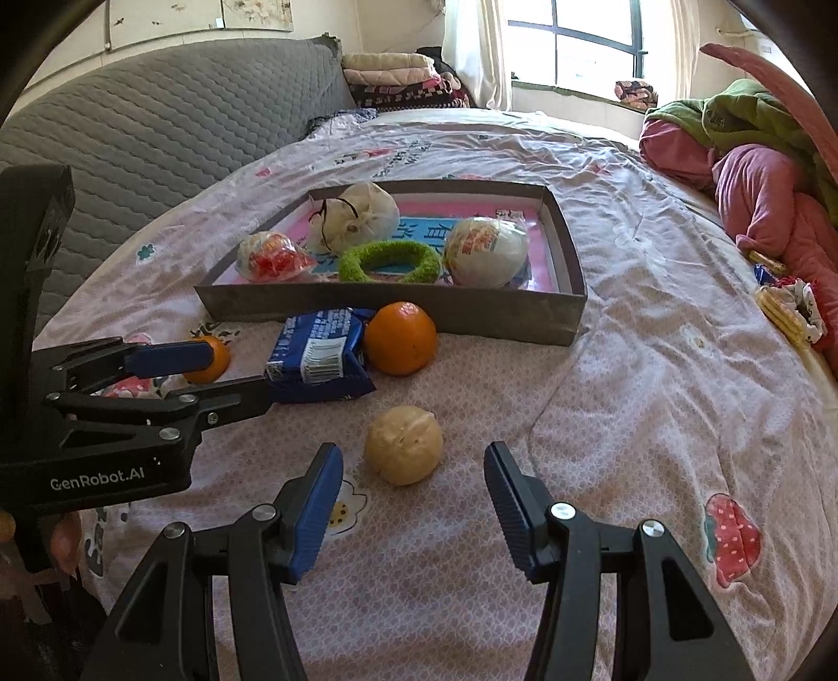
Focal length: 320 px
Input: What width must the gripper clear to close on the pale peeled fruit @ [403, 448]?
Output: I'd estimate 0.033 metres.
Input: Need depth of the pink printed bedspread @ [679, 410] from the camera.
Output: The pink printed bedspread @ [679, 410] sits about 0.140 metres away.
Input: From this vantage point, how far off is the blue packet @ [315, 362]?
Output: 0.158 metres from the camera.
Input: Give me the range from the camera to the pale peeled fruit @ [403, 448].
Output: Estimated at 0.125 metres.
